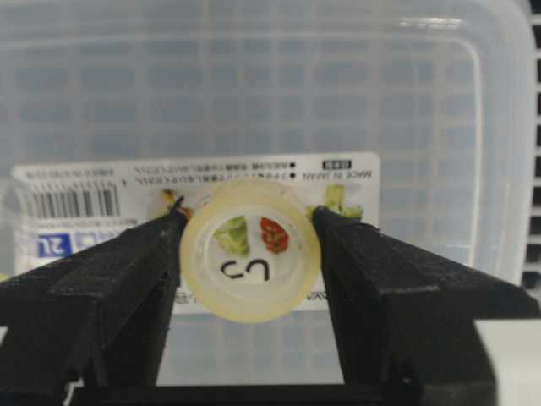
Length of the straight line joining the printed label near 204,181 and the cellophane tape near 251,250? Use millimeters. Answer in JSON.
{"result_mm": 27}
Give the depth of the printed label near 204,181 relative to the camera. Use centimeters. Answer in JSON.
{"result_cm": 16.9}
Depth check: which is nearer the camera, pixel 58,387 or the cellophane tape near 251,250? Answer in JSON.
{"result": "pixel 58,387"}
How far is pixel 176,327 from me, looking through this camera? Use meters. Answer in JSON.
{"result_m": 0.184}
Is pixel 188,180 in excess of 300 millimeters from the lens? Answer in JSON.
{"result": false}
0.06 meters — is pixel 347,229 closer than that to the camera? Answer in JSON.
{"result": false}
